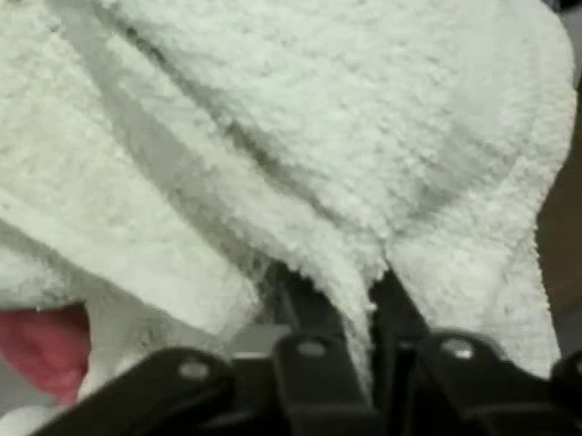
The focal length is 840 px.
Between the point at (289, 425) and the point at (476, 362), the one lying at greater depth is the point at (476, 362).
Of the point at (362, 395) and the point at (399, 355), the shallower in depth is the point at (362, 395).
Along the camera's viewing axis, the point at (179, 384) is 11.5cm out.
The distance from the camera to the point at (480, 396) is 11.9cm.
The camera's distance to the point at (365, 255) comes out to 13.7cm.
